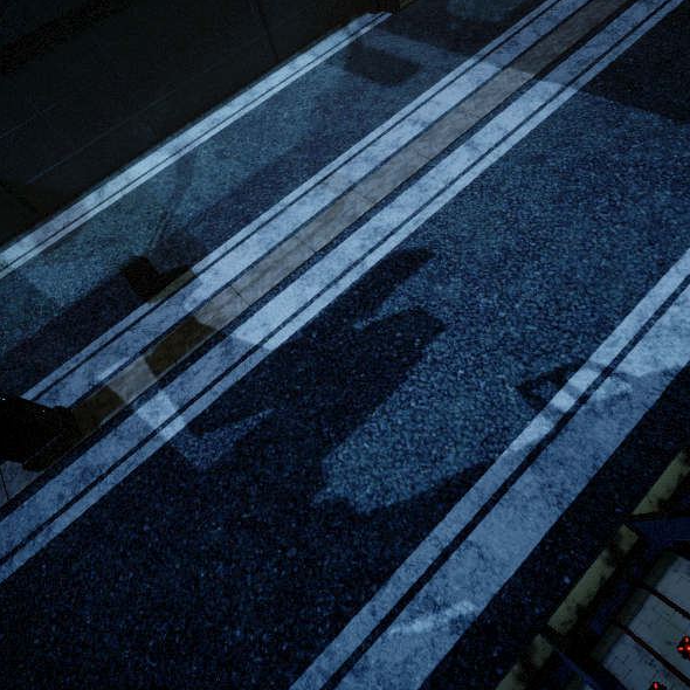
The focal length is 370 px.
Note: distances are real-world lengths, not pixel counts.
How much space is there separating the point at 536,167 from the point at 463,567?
542cm

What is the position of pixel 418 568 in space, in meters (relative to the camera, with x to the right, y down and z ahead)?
(0.69, 2.09, 3.55)

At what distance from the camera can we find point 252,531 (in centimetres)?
401

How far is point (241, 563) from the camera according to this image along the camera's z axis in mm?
3891

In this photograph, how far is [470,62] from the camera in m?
7.02

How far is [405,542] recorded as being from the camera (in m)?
3.67

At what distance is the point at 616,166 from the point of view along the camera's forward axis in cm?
518

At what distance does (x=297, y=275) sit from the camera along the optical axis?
5.51 m

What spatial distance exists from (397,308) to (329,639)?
11.6ft

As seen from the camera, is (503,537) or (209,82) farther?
(209,82)

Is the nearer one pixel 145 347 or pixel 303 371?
pixel 303 371

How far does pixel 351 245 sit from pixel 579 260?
3.04 meters

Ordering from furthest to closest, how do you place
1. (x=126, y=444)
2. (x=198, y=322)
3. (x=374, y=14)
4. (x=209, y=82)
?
(x=374, y=14) → (x=209, y=82) → (x=198, y=322) → (x=126, y=444)

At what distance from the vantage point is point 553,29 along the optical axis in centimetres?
702

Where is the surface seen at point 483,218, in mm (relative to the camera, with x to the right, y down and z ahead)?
(1984, -1820, 5252)

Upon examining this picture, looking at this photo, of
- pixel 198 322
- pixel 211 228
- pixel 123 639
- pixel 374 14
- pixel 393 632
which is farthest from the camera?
pixel 374 14

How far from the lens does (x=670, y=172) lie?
16.3 ft

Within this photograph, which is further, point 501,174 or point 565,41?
point 565,41

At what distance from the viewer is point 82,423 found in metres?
5.03

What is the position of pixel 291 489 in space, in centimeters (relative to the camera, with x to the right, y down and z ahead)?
(-57, 156, 411)

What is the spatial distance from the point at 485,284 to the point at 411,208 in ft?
5.75

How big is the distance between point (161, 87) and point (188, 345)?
5.65m

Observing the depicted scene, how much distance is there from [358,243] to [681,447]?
437 cm
